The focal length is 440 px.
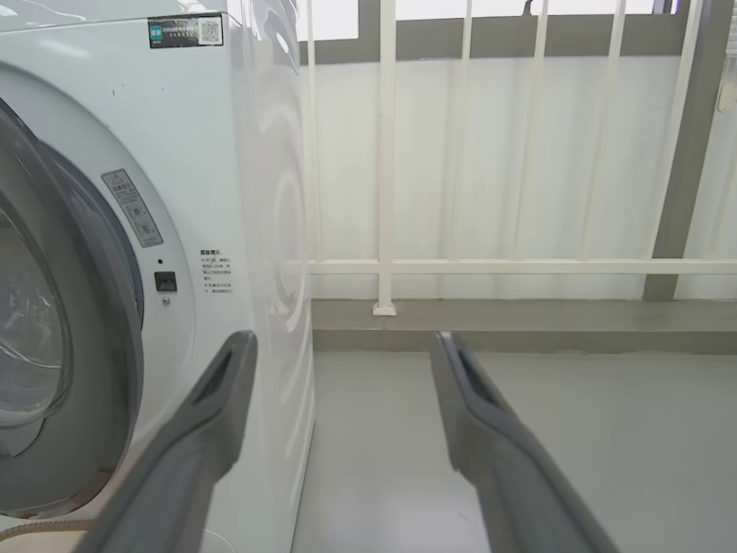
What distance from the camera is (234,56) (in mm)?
393

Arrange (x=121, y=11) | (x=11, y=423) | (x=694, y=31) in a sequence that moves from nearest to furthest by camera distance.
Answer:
(x=121, y=11) < (x=11, y=423) < (x=694, y=31)

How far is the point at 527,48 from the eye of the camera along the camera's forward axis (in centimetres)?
132.8

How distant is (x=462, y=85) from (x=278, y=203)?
96.7 cm

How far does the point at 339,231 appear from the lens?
1.458m

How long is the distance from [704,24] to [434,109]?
75.3cm

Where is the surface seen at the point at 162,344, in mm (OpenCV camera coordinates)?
(-236, 77, 475)

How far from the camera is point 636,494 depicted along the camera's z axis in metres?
0.794

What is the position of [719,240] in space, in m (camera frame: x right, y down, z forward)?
(1.037, -0.105, 1.393)

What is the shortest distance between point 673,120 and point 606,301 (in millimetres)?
568

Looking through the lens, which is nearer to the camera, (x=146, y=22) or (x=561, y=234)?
(x=146, y=22)

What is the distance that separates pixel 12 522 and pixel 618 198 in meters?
1.683

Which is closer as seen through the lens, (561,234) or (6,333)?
(6,333)

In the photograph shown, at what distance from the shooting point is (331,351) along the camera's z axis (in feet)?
4.347

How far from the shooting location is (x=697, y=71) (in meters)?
1.341

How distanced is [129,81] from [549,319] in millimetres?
1305

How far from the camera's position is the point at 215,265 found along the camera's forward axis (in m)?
0.433

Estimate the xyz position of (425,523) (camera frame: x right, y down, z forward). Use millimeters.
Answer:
(93, 413, 716)

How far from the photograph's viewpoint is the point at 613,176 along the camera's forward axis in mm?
1451

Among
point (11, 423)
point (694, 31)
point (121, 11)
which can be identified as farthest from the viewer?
point (694, 31)

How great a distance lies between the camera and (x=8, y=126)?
331mm

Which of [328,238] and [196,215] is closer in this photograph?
[196,215]

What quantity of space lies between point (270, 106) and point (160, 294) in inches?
10.16
